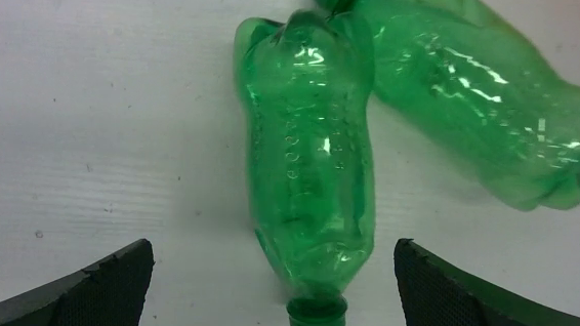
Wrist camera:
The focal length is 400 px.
**Question:** To push the cap at pixel [317, 321] toward the green bottle at pixel [455, 68], which side of the cap at pixel [317, 321] does my hand go on, left or right, from the camera's view?
**Answer:** left

**Question:** If you cropped rows off the top of the photo one at a time, which of the green bottle at pixel [455, 68] or the cap at pixel [317, 321] would disappear first?
**Answer:** the green bottle

**Question:** If a conveyor moved the green bottle at pixel [455, 68] sideways until it reached the gripper, would it carry the green bottle at pixel [455, 68] right or left in the camera image?
**Answer:** left

